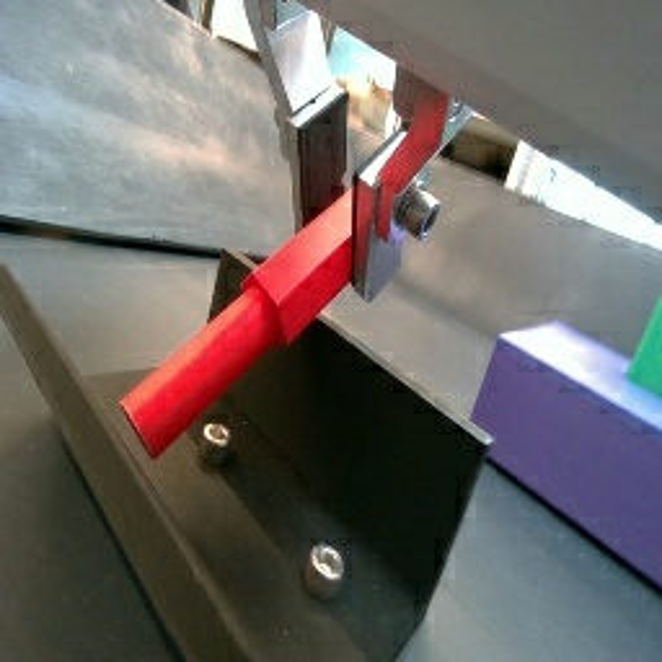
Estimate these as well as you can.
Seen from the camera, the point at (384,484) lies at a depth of 12.6 cm.
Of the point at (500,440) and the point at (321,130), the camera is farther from the point at (500,440).
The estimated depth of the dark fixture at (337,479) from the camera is 13.6 cm.
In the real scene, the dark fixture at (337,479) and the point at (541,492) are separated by 13.6 cm, point to point.
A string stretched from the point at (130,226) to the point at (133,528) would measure 26.7 cm.
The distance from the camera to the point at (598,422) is 19.5 cm.
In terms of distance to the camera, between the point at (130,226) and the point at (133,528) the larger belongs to the point at (130,226).
